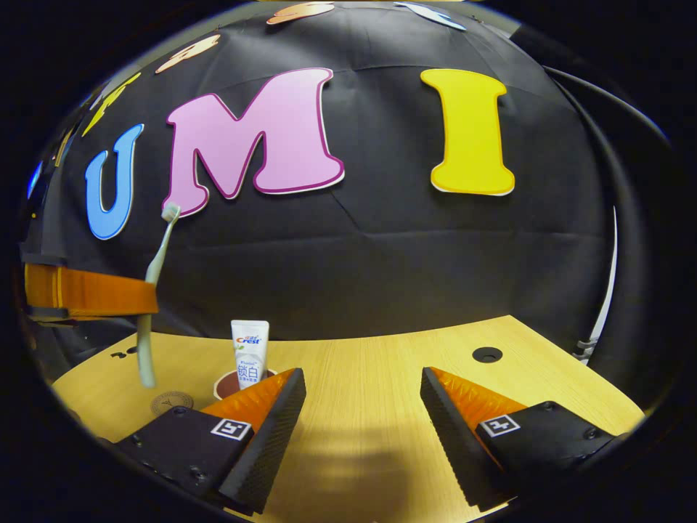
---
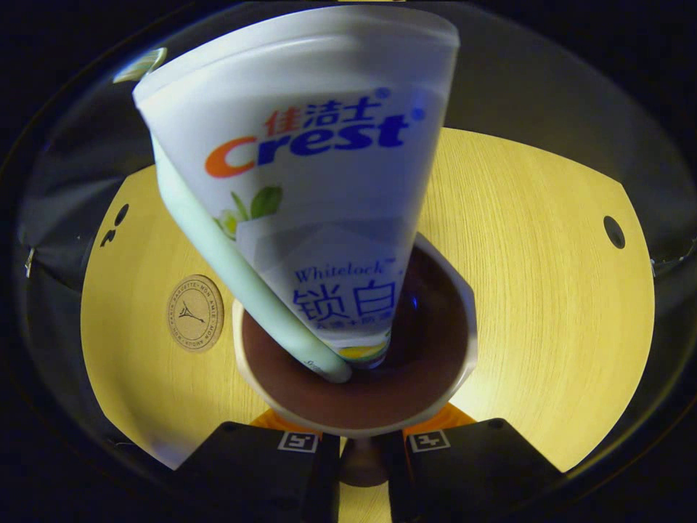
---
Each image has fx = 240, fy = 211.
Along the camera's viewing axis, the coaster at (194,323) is 20.0 cm out.
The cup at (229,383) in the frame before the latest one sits 21.5 cm from the camera.
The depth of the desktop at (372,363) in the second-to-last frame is 37.3 cm.
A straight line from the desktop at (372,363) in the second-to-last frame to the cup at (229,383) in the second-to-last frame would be 24.6 cm long.
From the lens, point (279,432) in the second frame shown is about 6.3 cm away.
